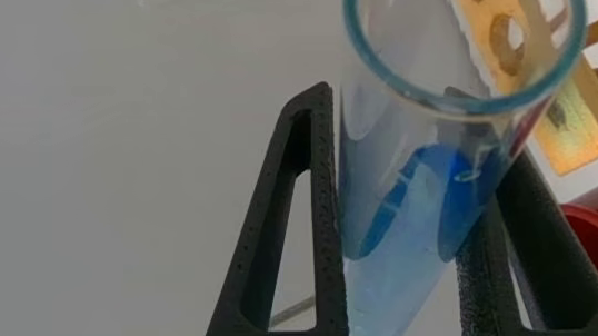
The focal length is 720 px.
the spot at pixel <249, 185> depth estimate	41.8 cm
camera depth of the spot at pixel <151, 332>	40.6 cm
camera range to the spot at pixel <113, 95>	42.8 cm
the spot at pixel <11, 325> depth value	40.4 cm
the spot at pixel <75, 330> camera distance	40.5 cm
